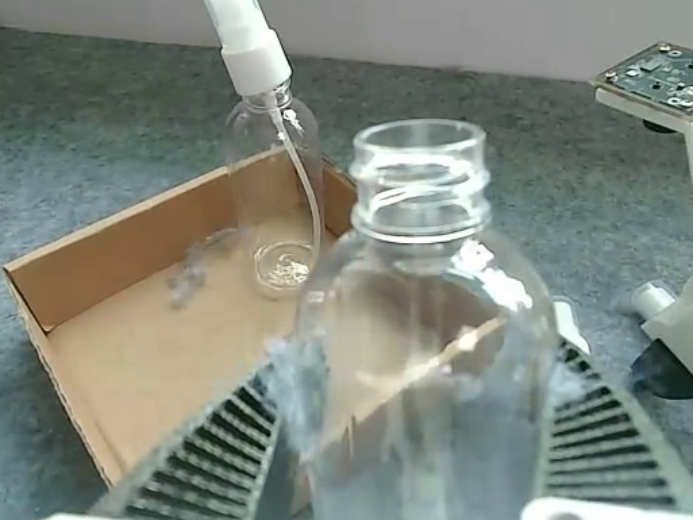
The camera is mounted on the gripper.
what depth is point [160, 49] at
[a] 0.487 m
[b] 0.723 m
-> a
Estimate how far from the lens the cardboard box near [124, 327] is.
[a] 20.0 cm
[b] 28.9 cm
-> b
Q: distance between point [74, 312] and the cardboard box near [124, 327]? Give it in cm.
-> 2.6 cm
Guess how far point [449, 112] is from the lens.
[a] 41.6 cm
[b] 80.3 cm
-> a
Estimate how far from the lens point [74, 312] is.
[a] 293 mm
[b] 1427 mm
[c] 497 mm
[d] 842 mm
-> a
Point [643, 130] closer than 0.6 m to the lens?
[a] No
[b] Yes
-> b
